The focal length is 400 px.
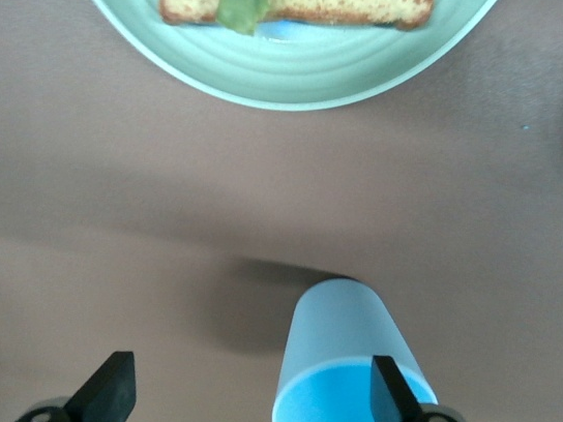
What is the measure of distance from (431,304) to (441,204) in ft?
0.222

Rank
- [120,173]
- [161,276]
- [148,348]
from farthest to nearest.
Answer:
1. [148,348]
2. [161,276]
3. [120,173]

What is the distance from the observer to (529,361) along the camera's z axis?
265mm

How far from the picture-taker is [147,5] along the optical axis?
174 millimetres

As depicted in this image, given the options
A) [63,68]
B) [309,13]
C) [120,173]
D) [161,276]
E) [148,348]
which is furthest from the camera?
[148,348]

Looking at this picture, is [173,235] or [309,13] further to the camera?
[173,235]

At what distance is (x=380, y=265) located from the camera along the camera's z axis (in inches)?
9.41

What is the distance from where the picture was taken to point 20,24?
0.631 ft

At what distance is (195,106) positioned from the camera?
0.206m

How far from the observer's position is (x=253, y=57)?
184mm

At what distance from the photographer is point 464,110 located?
0.204 m

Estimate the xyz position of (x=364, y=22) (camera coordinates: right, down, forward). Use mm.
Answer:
(35, -79, 170)

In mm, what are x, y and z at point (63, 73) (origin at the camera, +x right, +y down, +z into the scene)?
(-109, -69, 201)

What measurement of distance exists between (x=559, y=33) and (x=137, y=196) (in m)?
0.227

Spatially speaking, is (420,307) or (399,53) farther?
(420,307)

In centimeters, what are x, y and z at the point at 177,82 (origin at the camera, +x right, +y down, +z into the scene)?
(-5.2, -6.4, 20.1)

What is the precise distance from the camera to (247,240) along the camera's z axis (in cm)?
23.5

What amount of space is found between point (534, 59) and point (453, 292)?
0.439ft

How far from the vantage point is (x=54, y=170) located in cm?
22.1

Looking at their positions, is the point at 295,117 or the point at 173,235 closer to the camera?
the point at 295,117

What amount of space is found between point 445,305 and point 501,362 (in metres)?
0.065

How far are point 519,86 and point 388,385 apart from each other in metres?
0.161

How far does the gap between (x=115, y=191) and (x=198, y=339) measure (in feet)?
0.364
